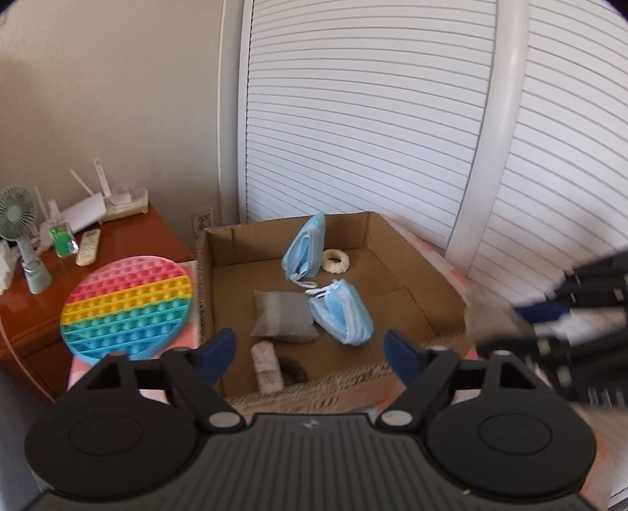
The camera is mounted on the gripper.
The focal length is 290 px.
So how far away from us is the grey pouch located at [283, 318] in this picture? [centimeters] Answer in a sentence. Relative to the camera, the grey pouch located at [283, 318] sits at a depth of 29.2 cm.
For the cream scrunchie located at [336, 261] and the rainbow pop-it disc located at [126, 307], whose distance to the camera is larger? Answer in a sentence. For the cream scrunchie located at [336, 261] versus the rainbow pop-it disc located at [126, 307], the deeper object is the cream scrunchie.
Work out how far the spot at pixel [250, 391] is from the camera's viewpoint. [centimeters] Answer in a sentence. The spot at pixel [250, 391] lies at roughly 24.5 cm from the camera.
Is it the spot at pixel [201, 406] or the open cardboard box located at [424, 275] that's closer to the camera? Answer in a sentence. Comparing the spot at pixel [201, 406] and the open cardboard box located at [424, 275], the smaller distance from the camera belongs to the spot at pixel [201, 406].
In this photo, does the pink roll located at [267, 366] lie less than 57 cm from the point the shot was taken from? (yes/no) yes
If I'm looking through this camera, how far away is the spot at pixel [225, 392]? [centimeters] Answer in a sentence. From the viewpoint of this photo, the spot at pixel [225, 392] is 24.0 cm away.
